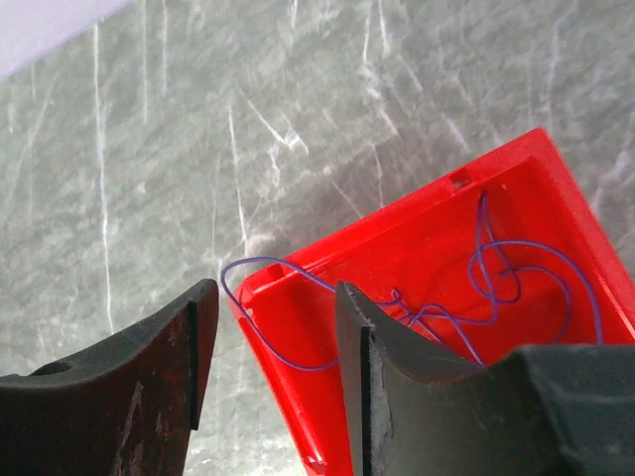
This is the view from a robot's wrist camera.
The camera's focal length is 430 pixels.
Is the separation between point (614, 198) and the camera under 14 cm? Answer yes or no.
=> No.
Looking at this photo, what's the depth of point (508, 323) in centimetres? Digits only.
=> 24.4
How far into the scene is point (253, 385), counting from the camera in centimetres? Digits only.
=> 28.9
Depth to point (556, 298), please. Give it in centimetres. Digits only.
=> 23.7
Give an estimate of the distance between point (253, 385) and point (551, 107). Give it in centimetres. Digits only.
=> 24.5
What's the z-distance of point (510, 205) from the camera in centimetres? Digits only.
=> 24.1
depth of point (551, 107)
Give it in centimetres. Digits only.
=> 23.6
